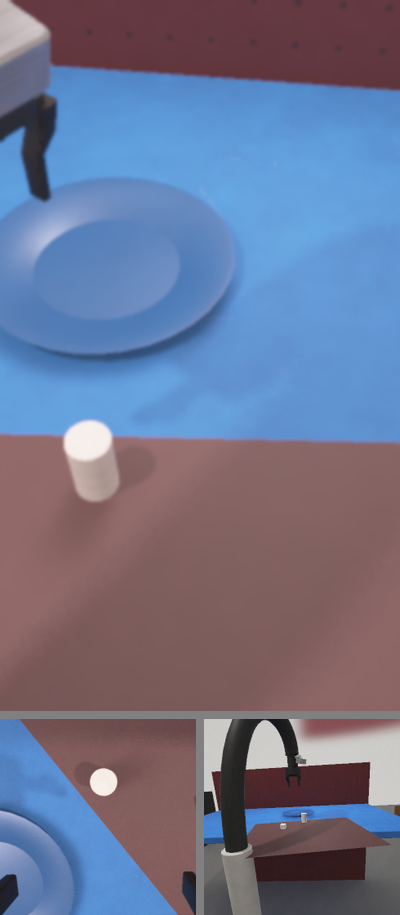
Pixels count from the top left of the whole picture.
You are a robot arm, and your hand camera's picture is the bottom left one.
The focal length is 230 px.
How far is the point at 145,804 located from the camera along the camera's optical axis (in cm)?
28.9

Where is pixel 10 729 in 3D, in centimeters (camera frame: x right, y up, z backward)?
(-10.4, 10.6, -28.9)

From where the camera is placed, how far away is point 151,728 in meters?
0.27

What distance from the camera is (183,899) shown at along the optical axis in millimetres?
309

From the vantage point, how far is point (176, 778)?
0.28 m

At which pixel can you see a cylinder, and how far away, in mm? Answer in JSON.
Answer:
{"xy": [103, 782], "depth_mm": 242}

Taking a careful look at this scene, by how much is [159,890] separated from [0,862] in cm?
22.3

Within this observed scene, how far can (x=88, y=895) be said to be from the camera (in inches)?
12.67

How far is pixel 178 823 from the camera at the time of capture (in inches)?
11.40

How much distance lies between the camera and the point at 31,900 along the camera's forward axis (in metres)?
0.33

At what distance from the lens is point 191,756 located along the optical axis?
10.74 inches

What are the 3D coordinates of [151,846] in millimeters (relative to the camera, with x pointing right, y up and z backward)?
(73, -40, -299)
